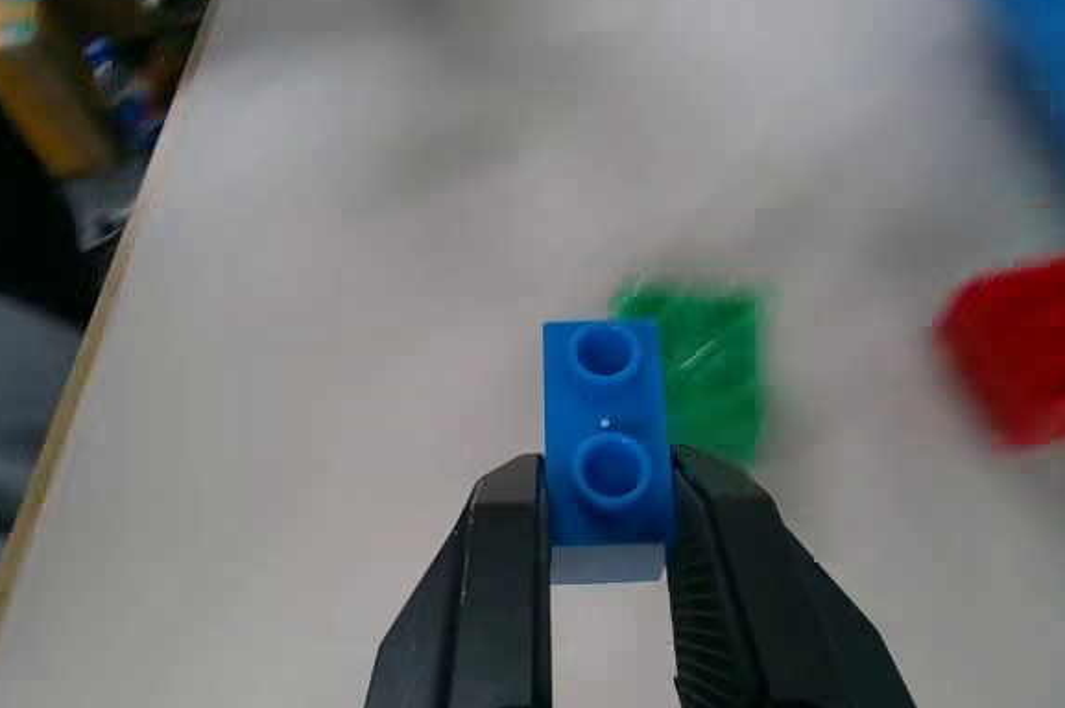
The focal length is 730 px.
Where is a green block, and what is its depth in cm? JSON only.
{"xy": [711, 330], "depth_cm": 15.0}
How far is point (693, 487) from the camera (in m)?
0.083
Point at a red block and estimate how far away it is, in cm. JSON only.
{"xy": [1054, 345], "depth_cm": 14.5}
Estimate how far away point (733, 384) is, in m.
0.144
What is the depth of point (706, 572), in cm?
7.4
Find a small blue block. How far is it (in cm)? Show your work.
Pixel: (608, 465)
Endpoints: (598, 321), (613, 542)
Size in the image = sqrt((613 - 598)^2 + (542 - 321)^2) = 222 px
Physical size: about 3.0 cm
Depth = focal length * physical size / size in the image = 730 * 3.0 / 222 = 9.9 cm
